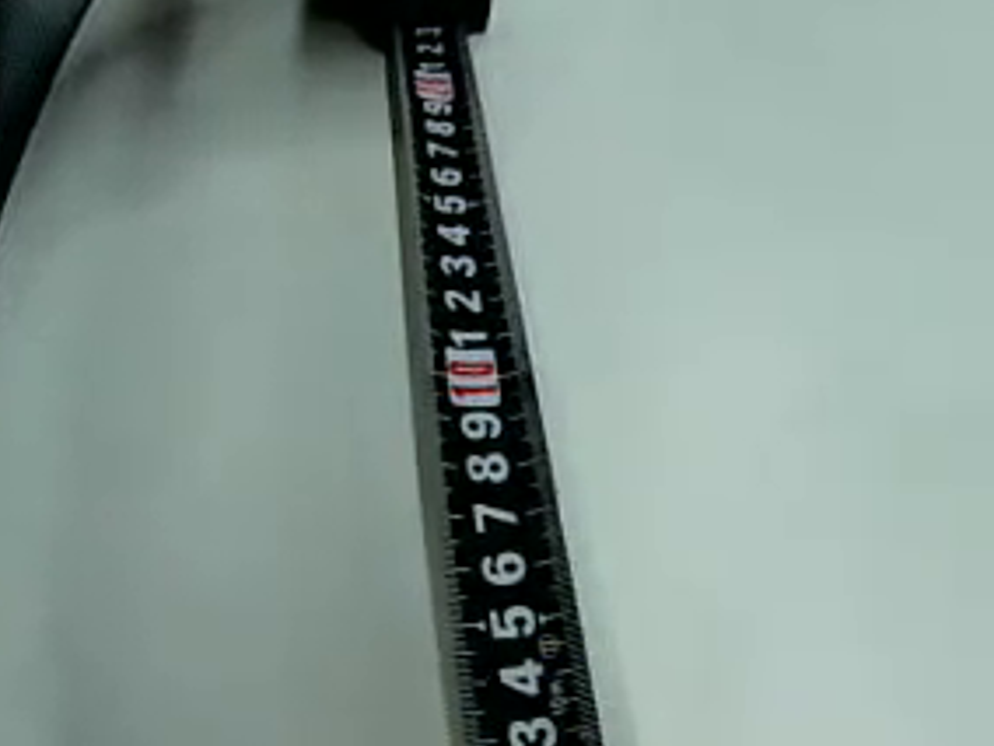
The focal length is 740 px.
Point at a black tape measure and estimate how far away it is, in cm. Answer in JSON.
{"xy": [523, 684], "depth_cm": 11.8}
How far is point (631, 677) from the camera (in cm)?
14.0
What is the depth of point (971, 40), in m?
0.199
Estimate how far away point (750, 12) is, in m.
0.204
